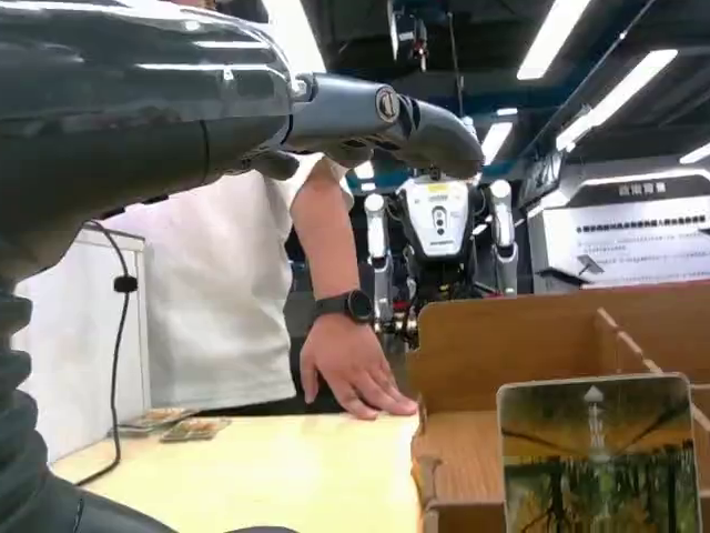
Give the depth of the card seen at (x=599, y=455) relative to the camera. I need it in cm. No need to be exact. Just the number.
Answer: 14
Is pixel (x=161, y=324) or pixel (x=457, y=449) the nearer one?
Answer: pixel (x=457, y=449)
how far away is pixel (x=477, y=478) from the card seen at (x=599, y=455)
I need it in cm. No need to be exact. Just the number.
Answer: 8
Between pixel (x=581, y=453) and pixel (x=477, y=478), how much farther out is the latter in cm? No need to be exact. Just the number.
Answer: 7
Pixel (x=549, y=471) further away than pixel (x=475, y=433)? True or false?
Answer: False
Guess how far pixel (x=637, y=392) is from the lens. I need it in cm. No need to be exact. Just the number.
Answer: 14
